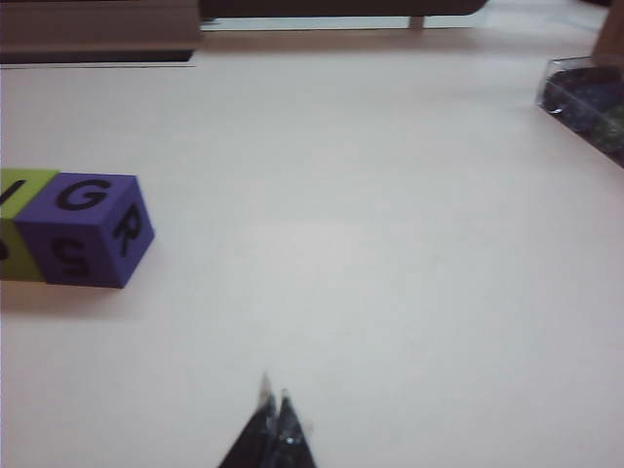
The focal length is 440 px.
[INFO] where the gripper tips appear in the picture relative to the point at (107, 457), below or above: above
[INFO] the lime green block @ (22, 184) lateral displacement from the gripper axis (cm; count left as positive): +17.6
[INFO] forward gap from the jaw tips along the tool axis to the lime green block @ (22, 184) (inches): 7.2
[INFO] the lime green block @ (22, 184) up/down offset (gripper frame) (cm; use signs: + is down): +3.6
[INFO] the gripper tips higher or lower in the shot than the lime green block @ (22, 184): lower
